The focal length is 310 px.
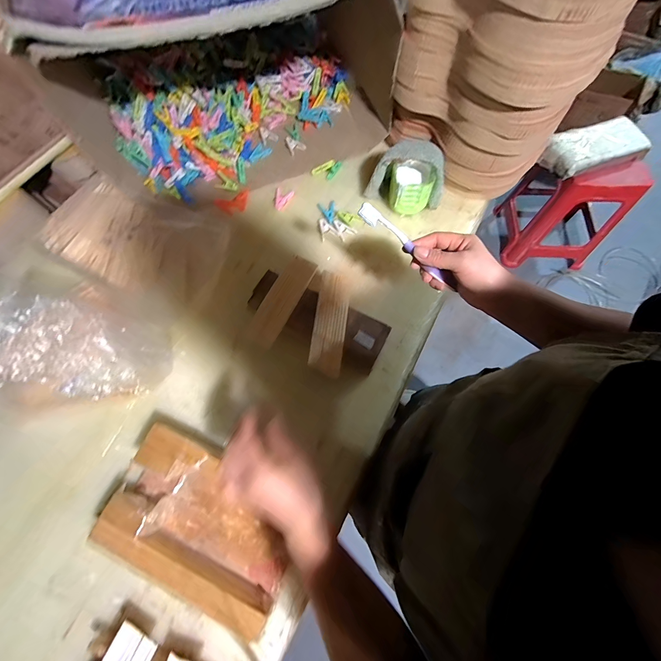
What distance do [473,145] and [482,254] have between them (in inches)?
12.99

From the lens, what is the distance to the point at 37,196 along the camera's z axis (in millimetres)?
915

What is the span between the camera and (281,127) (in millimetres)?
780

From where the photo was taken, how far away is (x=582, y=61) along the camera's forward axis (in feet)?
1.425

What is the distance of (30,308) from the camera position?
1.486 feet

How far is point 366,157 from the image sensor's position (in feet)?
2.412

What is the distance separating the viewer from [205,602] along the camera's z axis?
1.308 feet

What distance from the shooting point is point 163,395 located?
540 millimetres

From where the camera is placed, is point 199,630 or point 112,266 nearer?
point 199,630

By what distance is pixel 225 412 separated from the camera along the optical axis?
545 millimetres

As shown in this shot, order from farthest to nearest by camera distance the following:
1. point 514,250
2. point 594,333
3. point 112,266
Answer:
point 514,250
point 112,266
point 594,333

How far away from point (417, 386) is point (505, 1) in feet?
3.818

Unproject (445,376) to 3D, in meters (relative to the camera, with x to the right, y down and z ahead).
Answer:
(0.508, 0.203, 1.374)

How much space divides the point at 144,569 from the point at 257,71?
1.030 meters

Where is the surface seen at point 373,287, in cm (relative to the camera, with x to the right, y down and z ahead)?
(8.6, -8.4, 61.7)

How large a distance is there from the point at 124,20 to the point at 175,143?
0.836ft

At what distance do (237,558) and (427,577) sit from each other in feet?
1.171

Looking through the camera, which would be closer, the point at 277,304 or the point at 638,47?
the point at 277,304

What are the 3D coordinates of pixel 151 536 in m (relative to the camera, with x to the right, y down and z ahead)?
(-0.257, 0.296, 0.447)

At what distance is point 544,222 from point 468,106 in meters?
0.990

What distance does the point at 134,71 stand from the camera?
66.2 centimetres

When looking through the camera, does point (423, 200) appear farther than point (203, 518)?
Yes

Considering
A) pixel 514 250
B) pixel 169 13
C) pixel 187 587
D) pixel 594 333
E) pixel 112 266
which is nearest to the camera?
pixel 594 333
